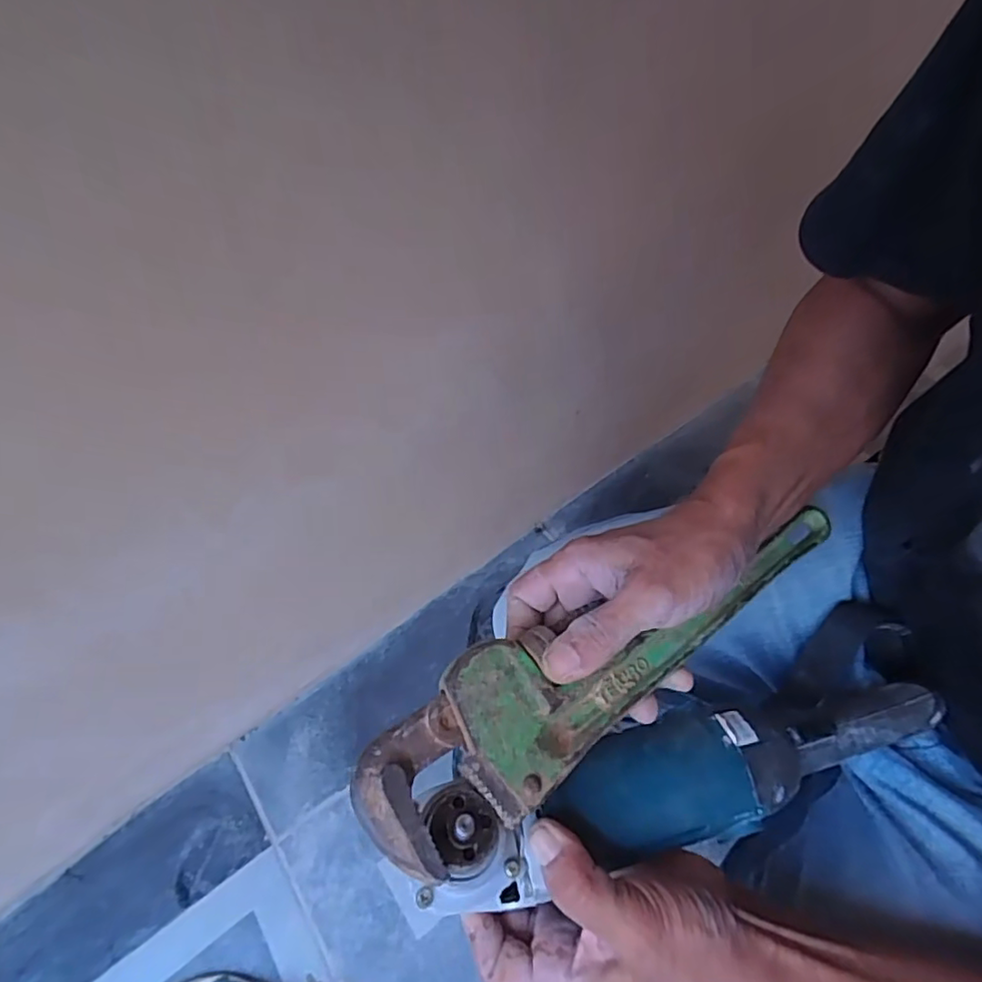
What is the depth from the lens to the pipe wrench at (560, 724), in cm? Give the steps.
Edge pixels: (416, 880), (812, 509)
Physical span across the line of sight ≈ 28.5 cm
Span in pixels = √((812 - 416)² + (880 - 509)²) = 543 px
Focal length ≈ 560 px
Depth = focal length · physical span / span in pixels = 560 · 28.5 / 543 = 29.4 cm
